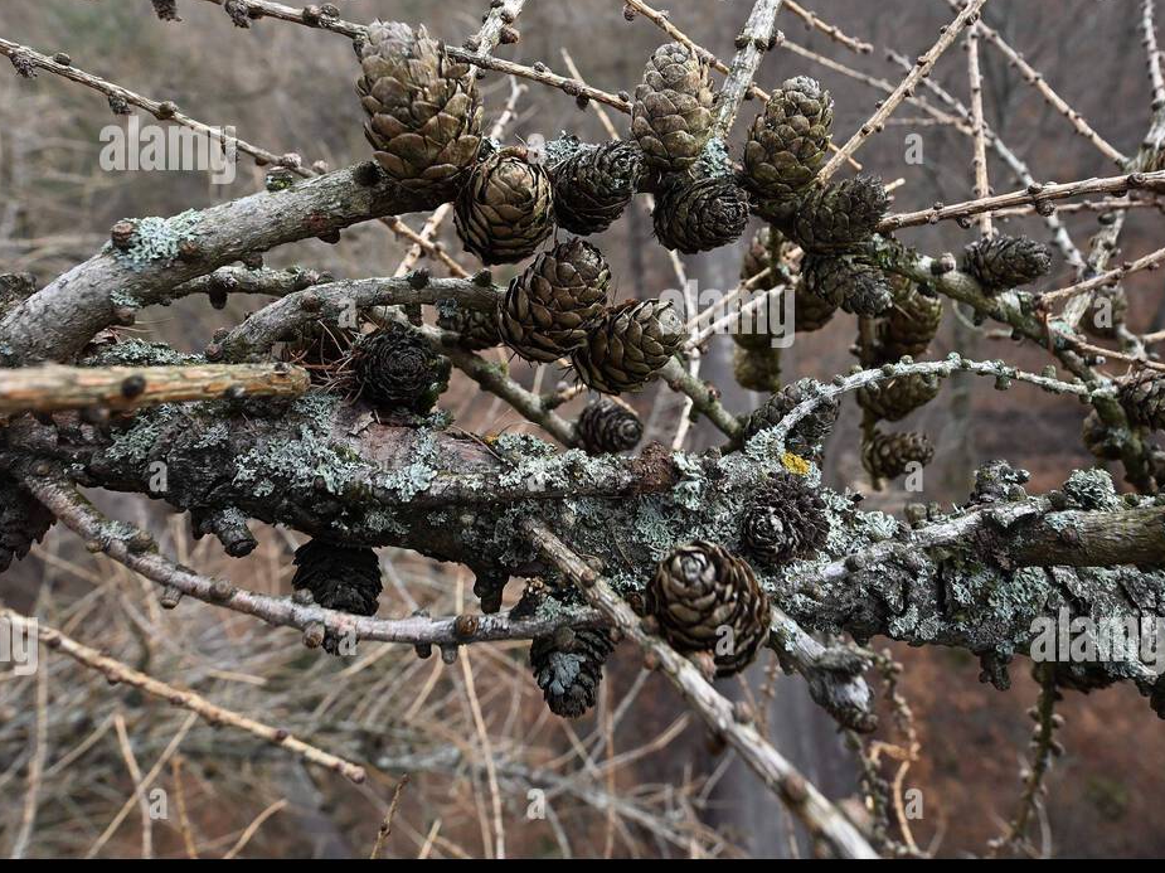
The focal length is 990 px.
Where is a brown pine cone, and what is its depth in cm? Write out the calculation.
Pixel: (417, 106)
Edge pixels: (384, 22), (448, 188)
Size in the image = √((448 - 384)² + (188 - 22)²) = 178 px
True size ≈ 3.3 cm
Depth = focal length × true size / size in the image = 990 × 3.3 / 178 = 18.4 cm
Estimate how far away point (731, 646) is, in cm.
18.0
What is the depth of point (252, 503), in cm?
21.2
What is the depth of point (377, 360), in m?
0.217
